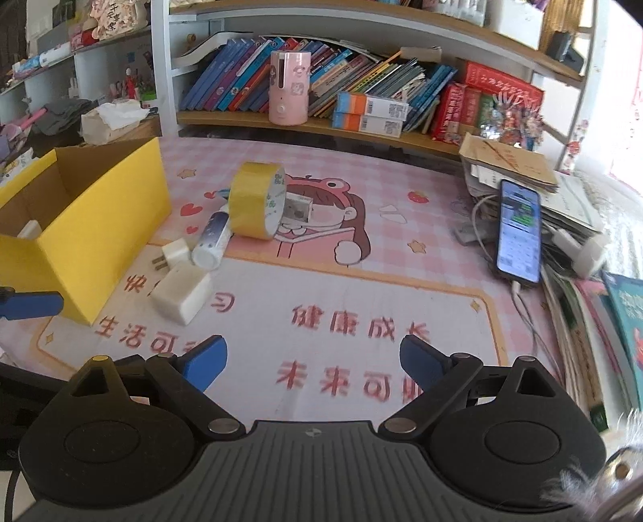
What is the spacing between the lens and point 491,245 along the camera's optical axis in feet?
1.266

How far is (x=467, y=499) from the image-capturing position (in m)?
0.035

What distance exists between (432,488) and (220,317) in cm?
26.7

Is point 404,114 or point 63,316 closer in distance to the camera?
point 63,316

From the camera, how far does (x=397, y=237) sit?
39.1 cm

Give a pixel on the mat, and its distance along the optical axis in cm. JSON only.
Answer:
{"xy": [362, 281], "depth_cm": 32.9}

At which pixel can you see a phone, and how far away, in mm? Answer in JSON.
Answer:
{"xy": [519, 233], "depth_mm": 345}

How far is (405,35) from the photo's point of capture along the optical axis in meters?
0.567

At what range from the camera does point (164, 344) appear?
0.826ft

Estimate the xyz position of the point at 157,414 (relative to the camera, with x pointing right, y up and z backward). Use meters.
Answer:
(-0.034, -0.032, -0.053)

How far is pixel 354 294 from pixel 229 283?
134 mm

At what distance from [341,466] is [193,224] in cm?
39.0

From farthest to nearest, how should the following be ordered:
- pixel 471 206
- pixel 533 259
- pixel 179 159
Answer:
pixel 179 159 → pixel 471 206 → pixel 533 259

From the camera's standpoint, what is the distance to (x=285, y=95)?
0.534 metres

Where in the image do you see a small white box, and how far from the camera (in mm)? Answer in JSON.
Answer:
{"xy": [297, 207], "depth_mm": 390}

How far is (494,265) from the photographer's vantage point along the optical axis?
1.115ft

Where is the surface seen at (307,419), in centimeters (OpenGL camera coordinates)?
(-0.4, -12.0, -21.6)

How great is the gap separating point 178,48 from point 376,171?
593 mm

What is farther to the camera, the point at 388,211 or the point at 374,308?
the point at 388,211

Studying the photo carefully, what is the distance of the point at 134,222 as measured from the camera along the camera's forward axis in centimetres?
31.4
